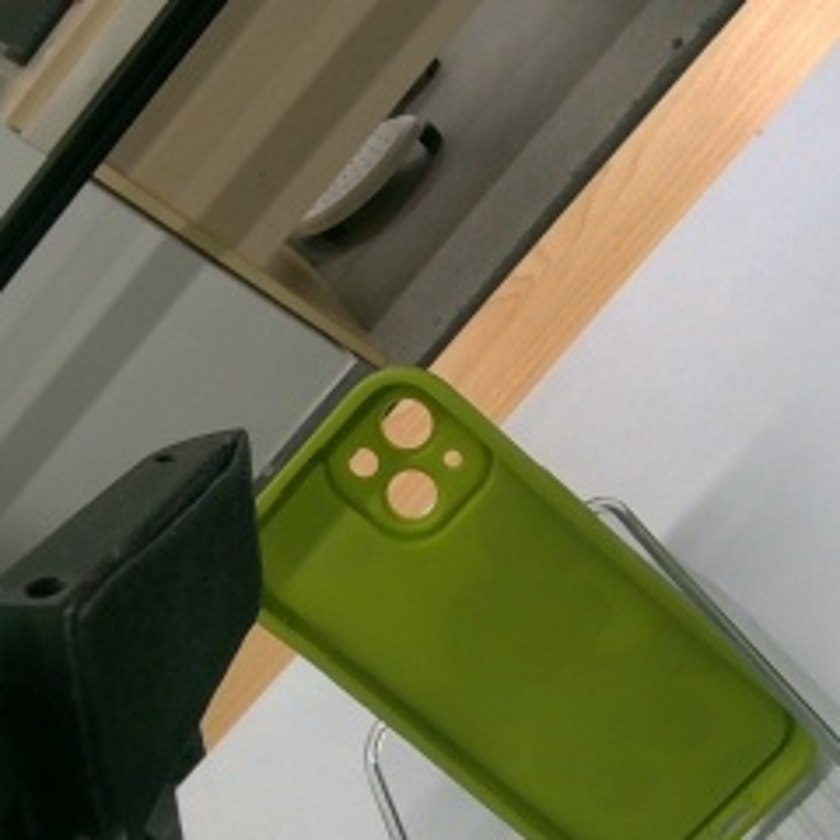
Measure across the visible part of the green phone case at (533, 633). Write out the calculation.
Actual size ≈ 7.5 cm
Edges: (428, 754), (617, 538)
Size in the image = √((617 - 428)² + (754 - 538)²) = 287 px
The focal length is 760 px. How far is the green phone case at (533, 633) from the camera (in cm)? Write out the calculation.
Depth = focal length × actual size / size in the image = 760 × 7.5 / 287 = 19.9 cm
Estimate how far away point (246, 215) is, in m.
1.265
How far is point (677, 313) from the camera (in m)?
0.306
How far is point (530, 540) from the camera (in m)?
0.192
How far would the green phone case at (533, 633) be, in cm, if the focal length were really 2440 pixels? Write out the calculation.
Depth = focal length × actual size / size in the image = 2440 × 7.5 / 287 = 63.8 cm
